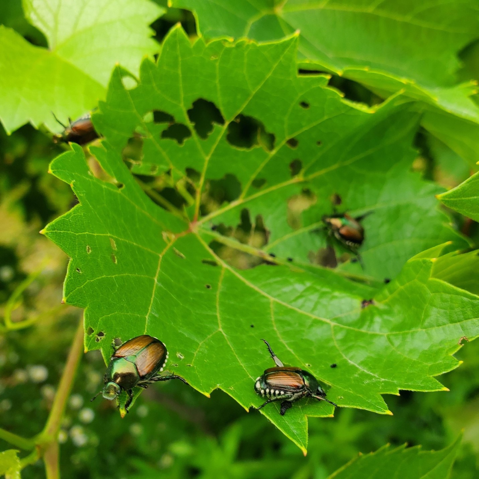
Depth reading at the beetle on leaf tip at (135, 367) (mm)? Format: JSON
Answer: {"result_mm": 81}
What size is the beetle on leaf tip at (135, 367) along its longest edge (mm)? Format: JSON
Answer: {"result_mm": 13}
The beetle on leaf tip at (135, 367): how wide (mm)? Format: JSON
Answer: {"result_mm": 8}
